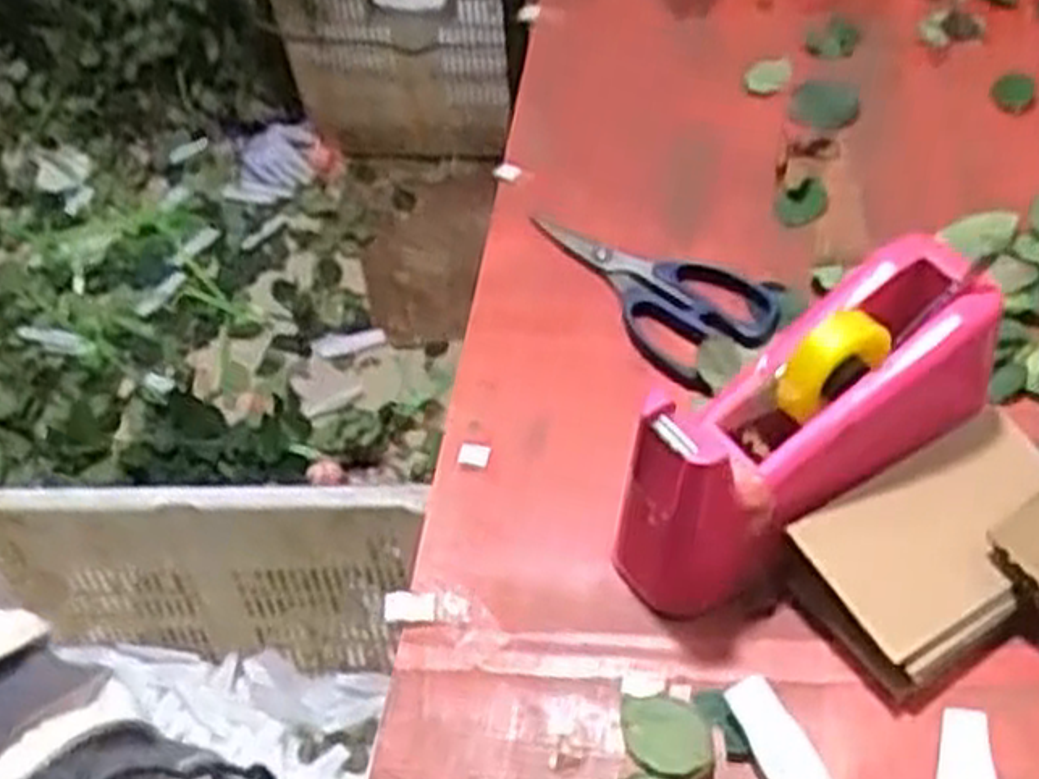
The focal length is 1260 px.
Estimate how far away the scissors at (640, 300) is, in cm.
73.2
